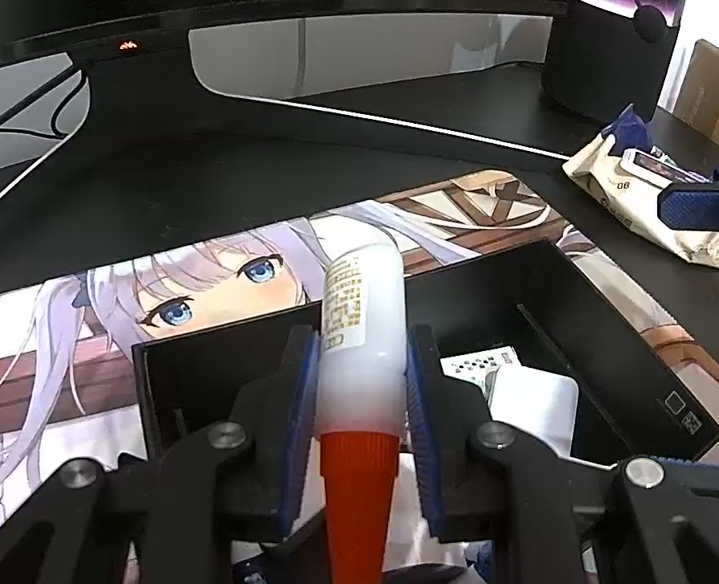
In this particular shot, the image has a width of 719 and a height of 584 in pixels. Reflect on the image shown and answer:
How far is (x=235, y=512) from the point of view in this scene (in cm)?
7.2

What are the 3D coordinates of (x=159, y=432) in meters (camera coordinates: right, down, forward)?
(-0.060, 0.045, 0.139)

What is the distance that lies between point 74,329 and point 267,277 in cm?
11.8

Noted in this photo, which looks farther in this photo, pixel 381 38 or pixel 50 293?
pixel 381 38

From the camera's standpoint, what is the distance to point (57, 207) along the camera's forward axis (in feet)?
1.035

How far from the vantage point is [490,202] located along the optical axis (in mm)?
343

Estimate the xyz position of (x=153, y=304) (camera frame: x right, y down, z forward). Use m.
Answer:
(-0.116, 0.010, 0.263)

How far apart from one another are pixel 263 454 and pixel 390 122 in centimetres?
34.1

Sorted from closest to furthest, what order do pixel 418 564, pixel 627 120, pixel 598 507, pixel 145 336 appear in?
pixel 598 507 → pixel 418 564 → pixel 145 336 → pixel 627 120

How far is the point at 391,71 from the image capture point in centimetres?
50.2

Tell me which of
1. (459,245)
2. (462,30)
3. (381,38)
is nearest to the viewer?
(459,245)

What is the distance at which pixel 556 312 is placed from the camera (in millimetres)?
212

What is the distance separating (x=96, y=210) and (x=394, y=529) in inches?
11.51

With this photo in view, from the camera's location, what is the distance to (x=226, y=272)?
28.3cm

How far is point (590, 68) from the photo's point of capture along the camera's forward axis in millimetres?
406

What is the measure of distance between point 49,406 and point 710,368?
0.364 meters

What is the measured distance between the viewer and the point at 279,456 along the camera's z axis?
0.266 feet

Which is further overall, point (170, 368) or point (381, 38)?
point (381, 38)

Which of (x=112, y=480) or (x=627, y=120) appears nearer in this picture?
(x=112, y=480)

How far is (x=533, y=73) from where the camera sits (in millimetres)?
536

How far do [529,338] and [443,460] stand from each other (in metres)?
0.165

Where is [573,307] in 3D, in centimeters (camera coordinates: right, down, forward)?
(9.2, 0.9, 20.1)

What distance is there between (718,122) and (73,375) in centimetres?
64.7
